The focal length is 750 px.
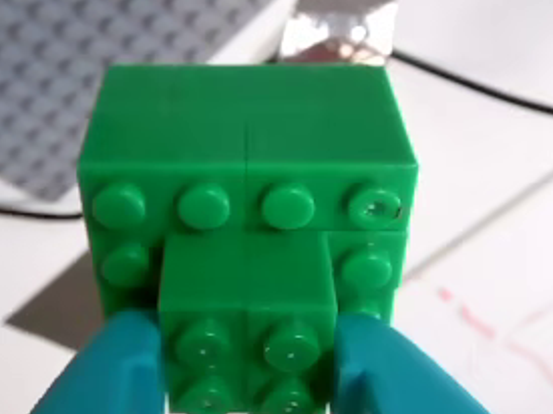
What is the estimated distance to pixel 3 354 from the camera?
9.63 inches

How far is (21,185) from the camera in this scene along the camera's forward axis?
0.201m

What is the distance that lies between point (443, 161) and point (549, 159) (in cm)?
4.2

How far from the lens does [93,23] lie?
0.597ft

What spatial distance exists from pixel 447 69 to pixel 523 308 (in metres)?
0.132

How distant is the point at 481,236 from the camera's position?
11.35 inches

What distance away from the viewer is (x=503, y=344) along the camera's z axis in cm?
33.6

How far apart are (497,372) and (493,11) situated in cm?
18.1

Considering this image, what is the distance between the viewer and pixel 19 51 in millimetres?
180

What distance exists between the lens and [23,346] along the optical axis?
246 mm

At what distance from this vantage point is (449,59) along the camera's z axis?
0.231 meters

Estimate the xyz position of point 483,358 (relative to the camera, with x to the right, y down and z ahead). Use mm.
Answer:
(87, 65, 337)

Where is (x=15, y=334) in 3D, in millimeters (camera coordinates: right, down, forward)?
(-86, 42, 241)

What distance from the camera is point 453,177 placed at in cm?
26.4

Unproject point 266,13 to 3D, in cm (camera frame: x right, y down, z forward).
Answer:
(-0.3, -5.1, 19.8)

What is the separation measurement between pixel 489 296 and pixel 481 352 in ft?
0.113
